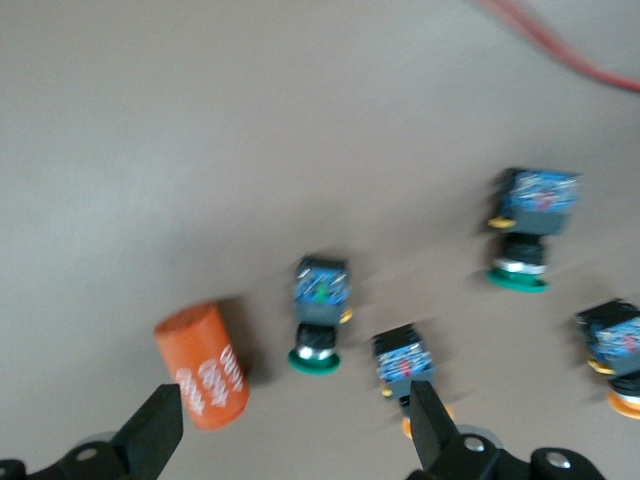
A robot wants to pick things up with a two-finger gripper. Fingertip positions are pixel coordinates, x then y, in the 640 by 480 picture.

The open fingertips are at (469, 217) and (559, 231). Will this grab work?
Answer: Yes

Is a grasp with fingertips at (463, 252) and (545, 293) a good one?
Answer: Yes

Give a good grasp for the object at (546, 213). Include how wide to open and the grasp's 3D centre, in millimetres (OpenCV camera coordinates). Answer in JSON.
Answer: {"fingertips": [[463, 223], [569, 224]], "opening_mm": 71, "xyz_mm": [130, -14, 260]}

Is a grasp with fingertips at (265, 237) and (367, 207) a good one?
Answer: No

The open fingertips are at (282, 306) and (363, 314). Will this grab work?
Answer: Yes

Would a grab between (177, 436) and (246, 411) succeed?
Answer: No

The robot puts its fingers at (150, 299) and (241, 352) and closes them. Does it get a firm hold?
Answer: No

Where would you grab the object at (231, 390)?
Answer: [[182, 381], [257, 357]]

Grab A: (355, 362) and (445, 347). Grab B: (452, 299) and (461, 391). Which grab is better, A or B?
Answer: A

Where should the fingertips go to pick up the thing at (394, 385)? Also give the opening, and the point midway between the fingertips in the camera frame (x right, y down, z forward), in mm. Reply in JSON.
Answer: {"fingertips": [[363, 366], [440, 347]], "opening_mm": 60, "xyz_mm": [59, 85, 292]}

